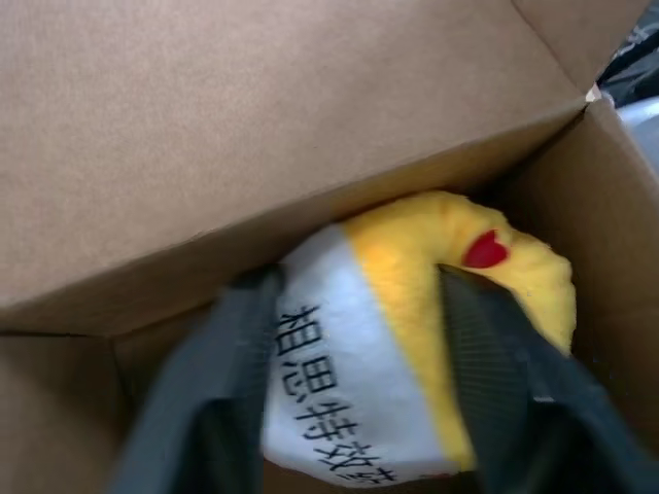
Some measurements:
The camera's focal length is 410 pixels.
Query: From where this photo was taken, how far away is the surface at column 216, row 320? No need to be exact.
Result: 7 centimetres
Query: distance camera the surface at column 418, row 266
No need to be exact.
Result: 10 centimetres
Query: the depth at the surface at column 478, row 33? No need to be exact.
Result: 9 centimetres
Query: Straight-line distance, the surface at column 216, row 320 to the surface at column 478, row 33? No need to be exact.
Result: 9 centimetres
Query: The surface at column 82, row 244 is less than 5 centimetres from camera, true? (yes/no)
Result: No
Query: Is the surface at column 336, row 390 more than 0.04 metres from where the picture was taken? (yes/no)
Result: Yes
